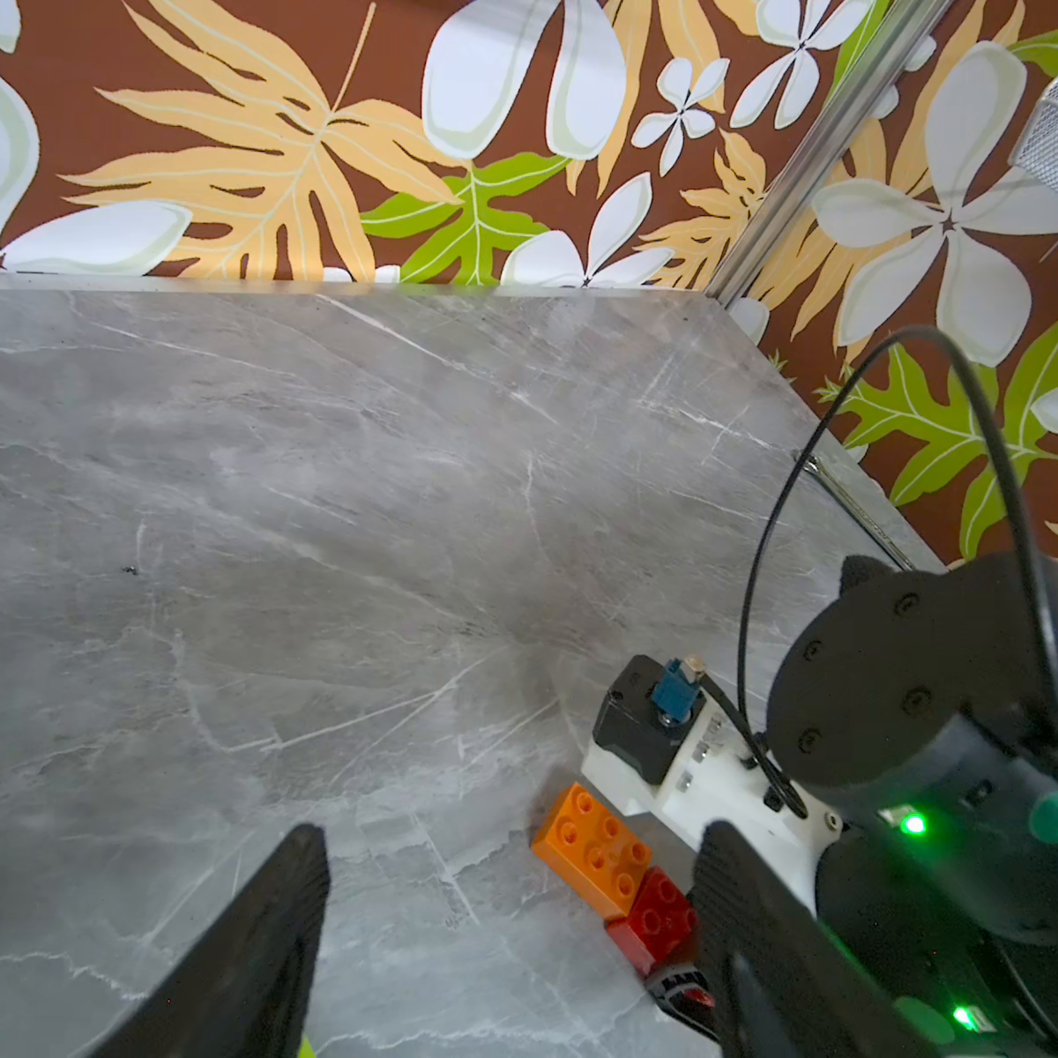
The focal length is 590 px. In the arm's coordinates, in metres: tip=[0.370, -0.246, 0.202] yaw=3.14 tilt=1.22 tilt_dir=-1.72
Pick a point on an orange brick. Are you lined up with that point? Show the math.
Orange brick: pixel (594, 849)
Spot straight below the gripper: (328, 986)
Offset right in the image ≈ 0.106 m
Offset up in the image ≈ 0.049 m
Image right, in the arm's axes = (cos(yaw), sin(yaw)) = (cos(3.14), sin(3.14)) = (-1.000, 0.002)
Image up, in the arm's axes = (-sin(yaw), cos(yaw)) = (-0.002, -1.000)
Move = offset right * image right + offset up * image up = 0.106 * (-1.000, 0.002) + 0.049 * (-0.002, -1.000) = (-0.106, -0.049) m
Goal = tip + move = (0.370, -0.246) + (-0.106, -0.049) = (0.264, -0.295) m
Length of the move = sqrt((-0.106)^2 + (-0.049)^2) = 0.117 m
Lined up (within 0.02 m)? 0.117 >= 0.02, so no
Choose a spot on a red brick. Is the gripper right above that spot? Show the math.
Red brick: pixel (659, 922)
Spot straight below the gripper: (328, 986)
Offset right in the image ≈ 0.138 m
Offset up in the image ≈ 0.025 m
Image right, in the arm's axes = (cos(yaw), sin(yaw)) = (cos(3.14), sin(3.14)) = (-1.000, 0.002)
Image up, in the arm's axes = (-sin(yaw), cos(yaw)) = (-0.002, -1.000)
Move = offset right * image right + offset up * image up = 0.138 * (-1.000, 0.002) + 0.025 * (-0.002, -1.000) = (-0.138, -0.025) m
Goal = tip + move = (0.370, -0.246) + (-0.138, -0.025) = (0.232, -0.271) m
Length of the move = sqrt((-0.138)^2 + (-0.025)^2) = 0.140 m
Lined up (within 0.02 m)? 0.140 >= 0.02, so no
